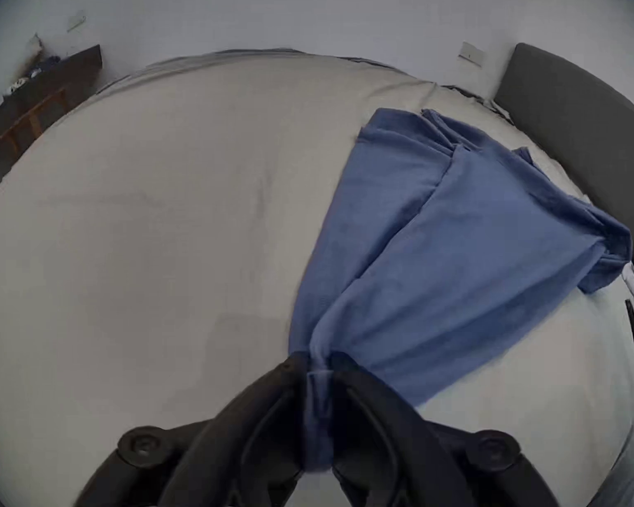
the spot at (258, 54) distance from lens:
71.2 cm
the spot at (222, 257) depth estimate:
15.1 cm
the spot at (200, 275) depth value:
14.0 cm
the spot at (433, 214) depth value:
19.1 cm
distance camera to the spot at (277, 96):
35.2 cm
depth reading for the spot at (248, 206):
18.1 cm
